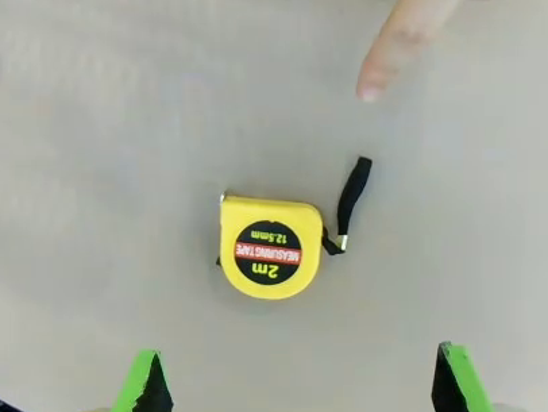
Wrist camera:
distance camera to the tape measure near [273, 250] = 0.279 meters
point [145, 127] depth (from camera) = 0.287 meters
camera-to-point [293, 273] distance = 0.281 meters
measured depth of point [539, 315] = 0.307 meters
